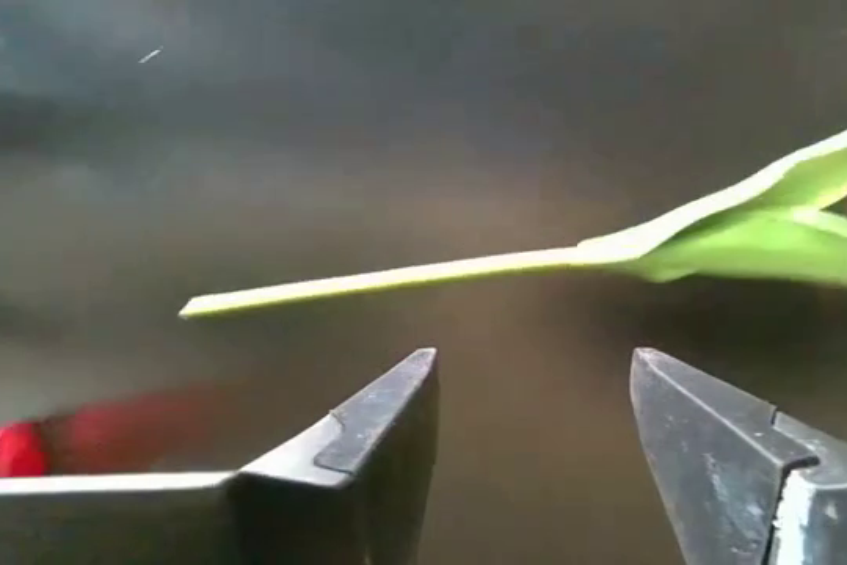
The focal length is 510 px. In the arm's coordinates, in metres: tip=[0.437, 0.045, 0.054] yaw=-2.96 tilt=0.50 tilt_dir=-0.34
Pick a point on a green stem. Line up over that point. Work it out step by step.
Green stem: pixel (546, 259)
Where the gripper would land: (609, 323)
Offset right in the image ≈ -0.021 m
Offset up in the image ≈ 0.020 m
Image right, in the arm's axes = (cos(yaw), sin(yaw)) = (cos(-2.96), sin(-2.96)) = (-0.984, -0.181)
Image up, in the arm's axes = (-sin(yaw), cos(yaw)) = (0.181, -0.984)
Move = offset right · image right + offset up · image up = -0.021 · (-0.984, -0.181) + 0.020 · (0.181, -0.984) = (0.024, -0.016) m
New position = tip + move = (0.437, 0.045) + (0.024, -0.016) = (0.461, 0.029) m
Distance to move = √(0.024² + (-0.016)²) = 0.029 m
Lined up before the move (within 0.02 m)? 0.029 ≥ 0.02, so no
